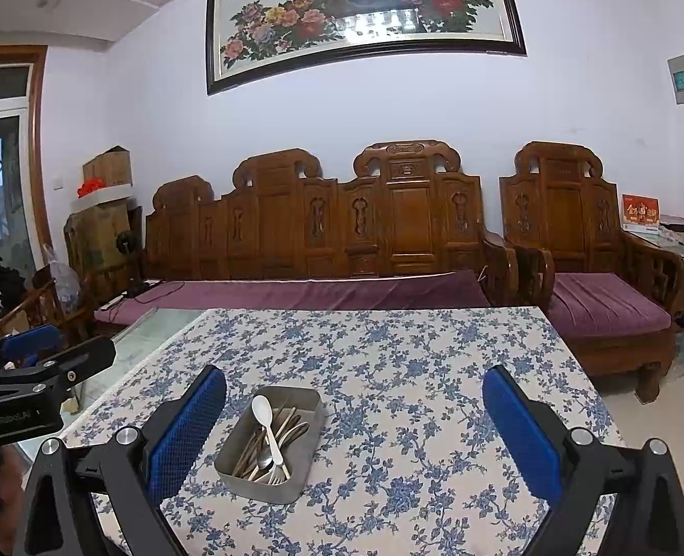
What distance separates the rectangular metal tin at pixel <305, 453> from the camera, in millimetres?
428 millimetres.
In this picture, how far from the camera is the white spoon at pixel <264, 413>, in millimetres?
485 millimetres.
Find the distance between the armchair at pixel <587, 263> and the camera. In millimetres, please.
1236 millimetres.
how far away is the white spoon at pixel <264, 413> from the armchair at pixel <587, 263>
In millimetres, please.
1586 millimetres.
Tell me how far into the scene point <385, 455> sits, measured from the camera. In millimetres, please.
425 millimetres.
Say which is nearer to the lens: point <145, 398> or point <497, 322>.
Point <145, 398>.
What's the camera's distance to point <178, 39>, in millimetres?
1503 millimetres.
